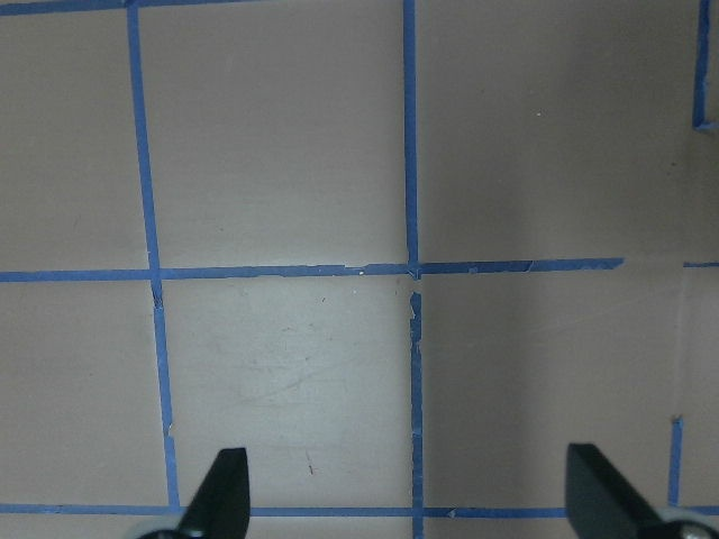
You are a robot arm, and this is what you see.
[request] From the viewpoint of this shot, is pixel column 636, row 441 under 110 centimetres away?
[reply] yes
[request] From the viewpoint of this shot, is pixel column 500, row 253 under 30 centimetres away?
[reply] no
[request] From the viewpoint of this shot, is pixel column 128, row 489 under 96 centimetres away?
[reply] yes
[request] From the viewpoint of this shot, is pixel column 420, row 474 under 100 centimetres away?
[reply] yes
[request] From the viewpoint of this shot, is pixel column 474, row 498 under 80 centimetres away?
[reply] yes
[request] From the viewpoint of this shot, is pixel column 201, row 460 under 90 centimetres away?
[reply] yes
